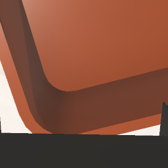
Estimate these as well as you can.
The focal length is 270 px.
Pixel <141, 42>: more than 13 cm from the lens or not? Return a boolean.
true
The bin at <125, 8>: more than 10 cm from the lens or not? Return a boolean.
true
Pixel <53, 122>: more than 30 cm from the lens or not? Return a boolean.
false
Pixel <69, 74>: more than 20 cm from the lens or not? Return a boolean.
true
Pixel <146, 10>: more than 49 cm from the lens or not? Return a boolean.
false
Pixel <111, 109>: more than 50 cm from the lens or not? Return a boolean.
false
